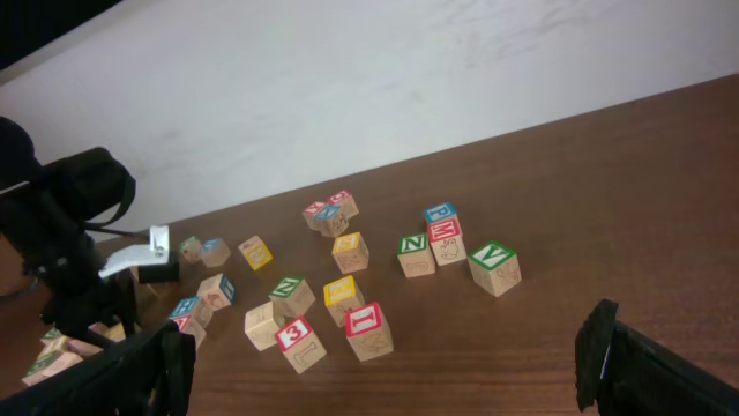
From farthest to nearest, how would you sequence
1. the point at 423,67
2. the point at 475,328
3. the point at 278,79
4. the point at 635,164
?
the point at 278,79 → the point at 423,67 → the point at 635,164 → the point at 475,328

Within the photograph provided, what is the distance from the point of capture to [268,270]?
1.614 ft

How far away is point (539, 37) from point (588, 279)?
35.7 cm

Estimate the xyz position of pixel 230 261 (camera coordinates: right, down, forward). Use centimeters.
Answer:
(-20.2, 8.1, 55.5)

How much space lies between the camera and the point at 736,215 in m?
0.299

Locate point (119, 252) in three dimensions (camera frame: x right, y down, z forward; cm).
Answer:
(-28.2, 5.2, 42.4)

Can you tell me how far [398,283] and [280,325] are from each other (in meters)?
0.123

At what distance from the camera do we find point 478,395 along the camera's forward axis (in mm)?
251

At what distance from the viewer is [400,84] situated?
0.572 meters

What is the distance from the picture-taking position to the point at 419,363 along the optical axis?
28.9cm

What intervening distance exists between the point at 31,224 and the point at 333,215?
1.026ft

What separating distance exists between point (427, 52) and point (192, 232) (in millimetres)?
535

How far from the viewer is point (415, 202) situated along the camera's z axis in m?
0.504

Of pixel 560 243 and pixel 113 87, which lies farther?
pixel 113 87

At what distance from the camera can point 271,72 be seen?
0.597 metres

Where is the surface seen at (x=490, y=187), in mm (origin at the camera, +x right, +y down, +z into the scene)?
(155, -24, 468)

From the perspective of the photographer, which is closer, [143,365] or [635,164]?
[143,365]

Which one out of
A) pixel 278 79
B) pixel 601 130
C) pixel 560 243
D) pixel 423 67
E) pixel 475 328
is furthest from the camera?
pixel 278 79

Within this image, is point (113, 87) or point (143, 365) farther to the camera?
point (113, 87)

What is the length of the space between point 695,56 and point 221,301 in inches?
26.70

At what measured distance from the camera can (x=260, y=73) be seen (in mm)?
602

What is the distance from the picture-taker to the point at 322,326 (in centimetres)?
36.3

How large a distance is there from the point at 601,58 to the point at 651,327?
1.320 ft
